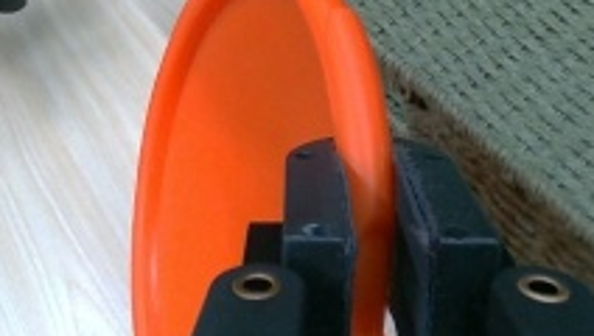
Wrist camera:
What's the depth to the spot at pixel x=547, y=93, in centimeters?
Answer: approx. 34.9 centimeters
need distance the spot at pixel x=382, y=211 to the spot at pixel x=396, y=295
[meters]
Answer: approx. 0.012 meters
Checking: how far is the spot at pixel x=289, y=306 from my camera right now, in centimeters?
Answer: approx. 6.6 centimeters
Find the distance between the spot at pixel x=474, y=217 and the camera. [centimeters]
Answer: approx. 7.9 centimeters
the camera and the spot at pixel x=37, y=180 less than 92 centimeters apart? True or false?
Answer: true
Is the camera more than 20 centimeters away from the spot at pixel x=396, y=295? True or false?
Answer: false
